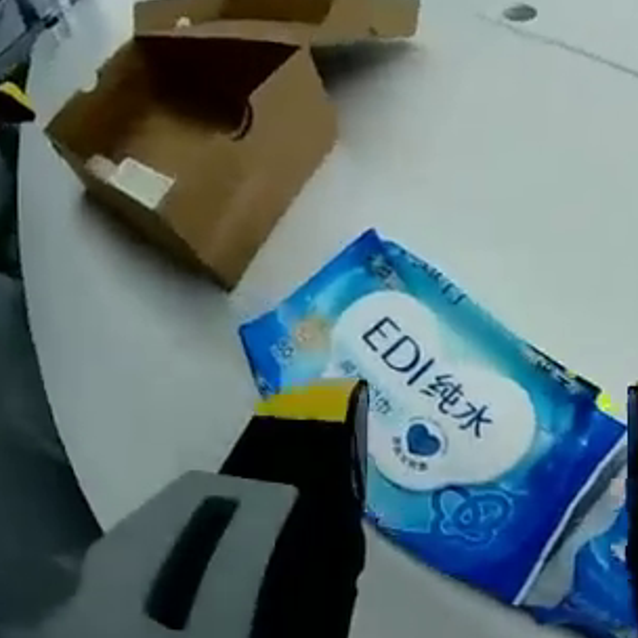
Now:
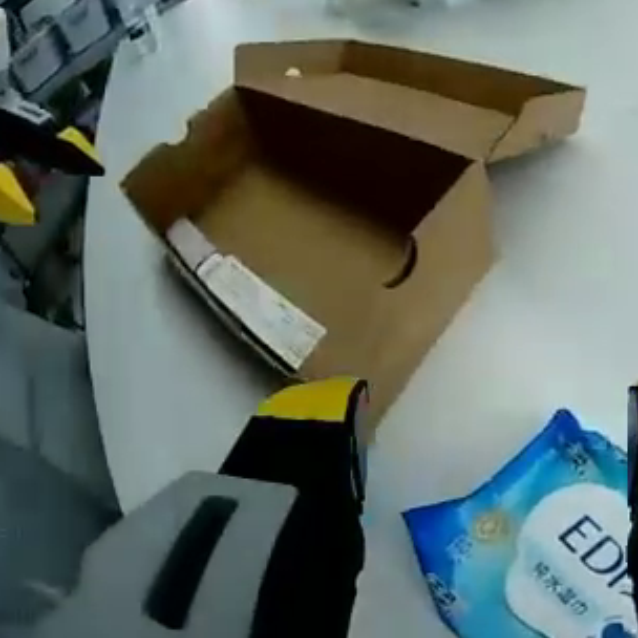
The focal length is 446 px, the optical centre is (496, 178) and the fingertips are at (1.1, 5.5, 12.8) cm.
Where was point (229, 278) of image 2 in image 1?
[124, 171]
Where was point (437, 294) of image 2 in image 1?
[283, 160]
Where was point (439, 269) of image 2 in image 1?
[278, 133]
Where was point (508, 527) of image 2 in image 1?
[324, 333]
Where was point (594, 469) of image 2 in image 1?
[399, 280]
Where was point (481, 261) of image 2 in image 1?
[322, 137]
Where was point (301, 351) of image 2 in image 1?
[159, 194]
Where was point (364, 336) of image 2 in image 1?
[212, 178]
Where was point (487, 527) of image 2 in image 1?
[307, 334]
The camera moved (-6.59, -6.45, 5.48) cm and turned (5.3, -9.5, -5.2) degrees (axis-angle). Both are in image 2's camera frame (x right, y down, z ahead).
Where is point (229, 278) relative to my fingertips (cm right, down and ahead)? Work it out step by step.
Same point in image 1: (124, 171)
Lens distortion: too large to triangulate
Estimated depth ~ 23.3 cm
Right of the camera ~ -16.3 cm
Down from the camera ~ 6.1 cm
Offset = (right, down, depth) - fingertips = (-16.3, 6.1, 23.3) - (1.1, 5.5, 12.8) = (-17.4, 0.6, 10.5) cm
Between the fingers? no
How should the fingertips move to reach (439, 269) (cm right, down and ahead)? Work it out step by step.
Same point in image 1: (278, 133)
Lens distortion: too large to triangulate
Estimated depth ~ 24.0 cm
Right of the camera = (x - centre x) * depth / focal length = (439 - 496) * 24.0 / 446 = -3.1 cm
Down from the camera = (y - centre y) * depth / focal length = (269 - 178) * 24.0 / 446 = 4.9 cm
Offset = (right, down, depth) - fingertips = (-3.1, 4.9, 24.0) - (1.1, 5.5, 12.8) = (-4.2, -0.6, 11.2) cm
Between the fingers? no
